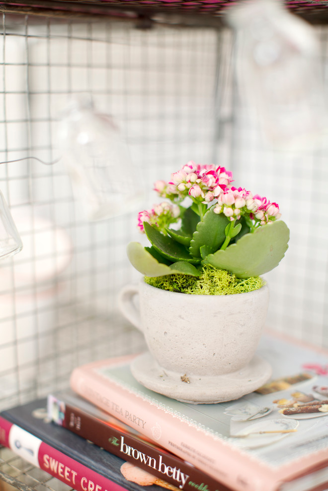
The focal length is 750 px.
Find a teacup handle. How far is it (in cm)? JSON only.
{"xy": [129, 304], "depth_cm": 64.5}
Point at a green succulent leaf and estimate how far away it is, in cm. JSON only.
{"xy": [254, 252], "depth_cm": 53.4}
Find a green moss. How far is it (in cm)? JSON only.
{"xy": [206, 283], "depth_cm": 56.0}
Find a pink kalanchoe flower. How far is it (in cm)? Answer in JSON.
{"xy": [159, 215], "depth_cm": 59.9}
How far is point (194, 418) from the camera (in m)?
0.554
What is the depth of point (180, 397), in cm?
56.8
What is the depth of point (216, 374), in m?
0.570
